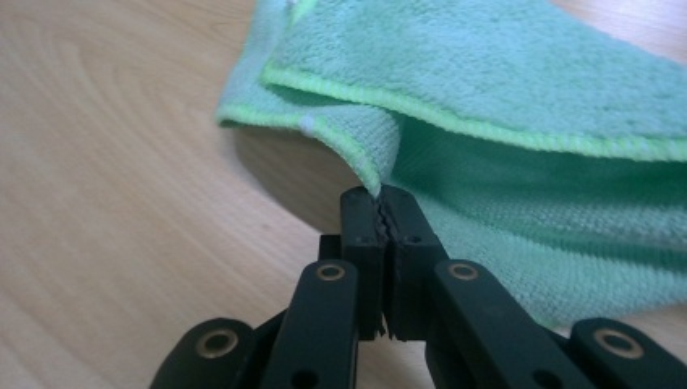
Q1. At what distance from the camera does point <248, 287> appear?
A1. Roughly 13 centimeters.

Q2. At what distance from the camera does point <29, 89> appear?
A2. Roughly 18 centimeters.

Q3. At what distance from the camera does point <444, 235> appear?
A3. Roughly 11 centimeters.

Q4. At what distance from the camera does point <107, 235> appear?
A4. Roughly 14 centimeters.

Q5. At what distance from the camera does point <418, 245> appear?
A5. Roughly 7 centimeters.

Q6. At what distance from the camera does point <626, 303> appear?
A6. Roughly 9 centimeters.

